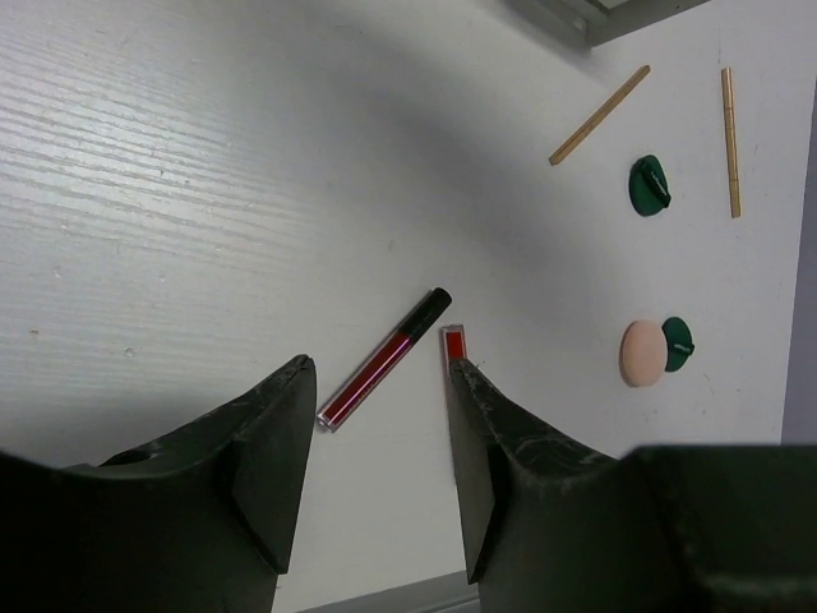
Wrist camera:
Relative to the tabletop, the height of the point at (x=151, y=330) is 0.000 m.
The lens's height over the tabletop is 0.237 m.
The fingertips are 0.113 m off the tabletop.
